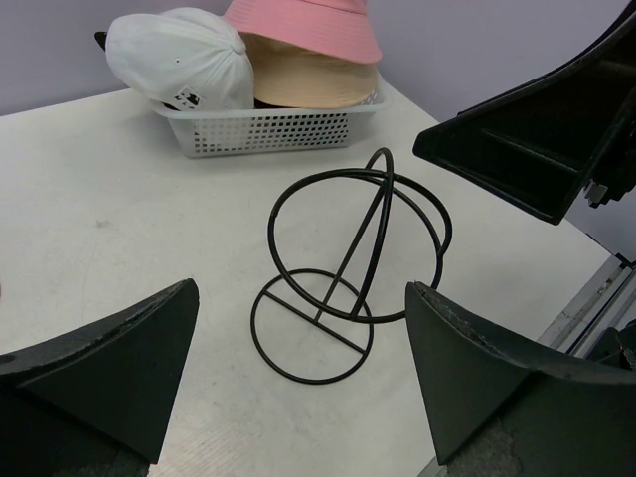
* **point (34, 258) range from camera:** 17.4 in.
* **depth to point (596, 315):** 21.6 in.
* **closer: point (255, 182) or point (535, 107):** Point (535, 107).
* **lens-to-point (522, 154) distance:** 7.2 in.
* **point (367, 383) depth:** 16.8 in.
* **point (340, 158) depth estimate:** 25.4 in.
